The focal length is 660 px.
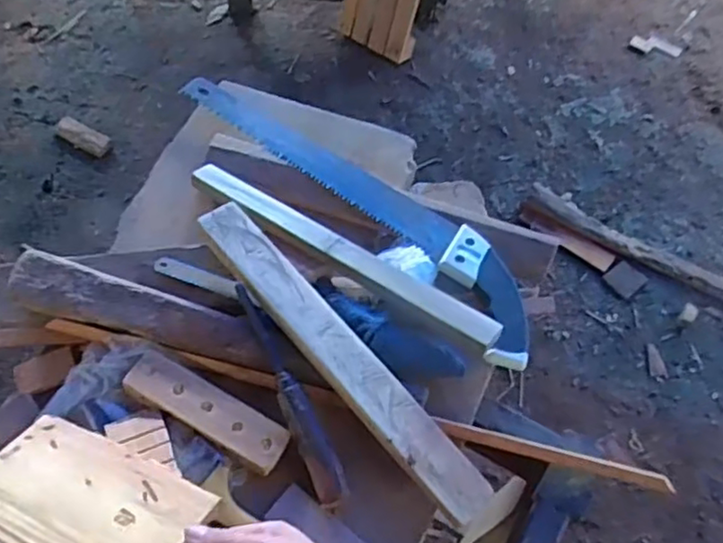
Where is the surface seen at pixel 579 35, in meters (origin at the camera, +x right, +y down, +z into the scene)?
(0.670, -0.724, 2.036)

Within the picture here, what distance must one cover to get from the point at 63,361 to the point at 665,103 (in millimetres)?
1775

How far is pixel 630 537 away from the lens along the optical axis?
1.253 m

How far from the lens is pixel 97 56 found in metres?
1.882

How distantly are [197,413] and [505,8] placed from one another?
1869mm

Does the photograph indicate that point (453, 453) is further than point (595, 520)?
No

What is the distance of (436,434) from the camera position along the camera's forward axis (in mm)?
608

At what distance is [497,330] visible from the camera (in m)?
0.634

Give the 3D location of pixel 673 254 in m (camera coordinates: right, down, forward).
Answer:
(0.746, -0.040, 1.588)

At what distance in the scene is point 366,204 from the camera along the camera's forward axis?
75.2 cm

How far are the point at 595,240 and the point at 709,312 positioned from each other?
0.974 feet

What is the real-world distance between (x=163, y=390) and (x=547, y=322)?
1.038 metres

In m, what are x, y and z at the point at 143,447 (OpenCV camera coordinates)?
(-0.194, 0.156, 0.588)

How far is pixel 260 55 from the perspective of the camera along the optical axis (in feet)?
6.299

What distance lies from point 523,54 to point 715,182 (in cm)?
65.4

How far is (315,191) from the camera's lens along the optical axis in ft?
2.532

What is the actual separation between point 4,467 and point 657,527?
1.164 m

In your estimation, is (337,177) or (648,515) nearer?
(337,177)

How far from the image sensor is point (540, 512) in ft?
2.087

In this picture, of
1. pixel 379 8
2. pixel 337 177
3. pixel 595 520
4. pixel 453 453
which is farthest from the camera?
pixel 379 8

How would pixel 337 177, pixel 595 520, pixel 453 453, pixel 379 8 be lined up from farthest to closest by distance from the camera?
pixel 379 8 → pixel 595 520 → pixel 337 177 → pixel 453 453

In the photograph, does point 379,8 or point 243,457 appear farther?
point 379,8

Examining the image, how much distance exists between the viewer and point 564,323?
1496 mm
